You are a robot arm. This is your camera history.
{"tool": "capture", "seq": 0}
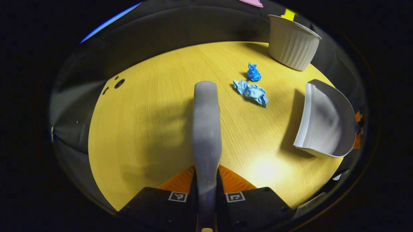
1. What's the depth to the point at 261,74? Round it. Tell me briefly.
The point at 261,74 sits about 25 centimeters away.
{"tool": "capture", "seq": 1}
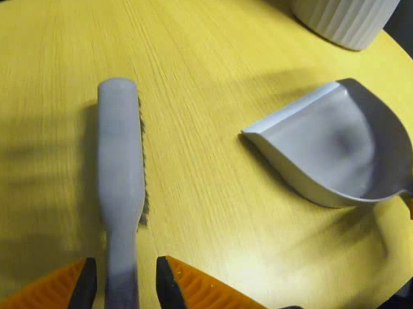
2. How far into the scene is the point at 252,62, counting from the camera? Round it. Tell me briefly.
33 centimeters.
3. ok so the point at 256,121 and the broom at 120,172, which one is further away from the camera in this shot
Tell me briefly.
I think the point at 256,121.
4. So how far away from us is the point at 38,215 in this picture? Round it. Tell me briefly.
The point at 38,215 sits about 20 centimeters away.
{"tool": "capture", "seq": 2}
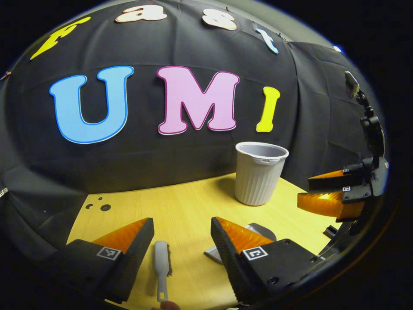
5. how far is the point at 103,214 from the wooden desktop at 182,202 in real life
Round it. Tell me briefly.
About 35 centimeters.
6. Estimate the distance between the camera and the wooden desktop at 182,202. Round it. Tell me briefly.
The camera is 54 centimeters from the wooden desktop at 182,202.
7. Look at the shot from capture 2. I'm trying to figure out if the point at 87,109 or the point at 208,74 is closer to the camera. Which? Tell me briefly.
The point at 87,109 is nearer.
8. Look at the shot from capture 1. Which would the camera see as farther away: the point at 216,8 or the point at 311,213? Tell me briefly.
I think the point at 216,8.
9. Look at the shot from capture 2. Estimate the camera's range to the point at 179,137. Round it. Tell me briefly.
51 centimeters.
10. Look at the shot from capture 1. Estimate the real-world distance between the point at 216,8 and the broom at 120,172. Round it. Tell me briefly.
Roughly 37 centimeters.
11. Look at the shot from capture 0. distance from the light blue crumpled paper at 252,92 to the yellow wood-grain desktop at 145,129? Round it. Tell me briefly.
I'd say 24 centimeters.
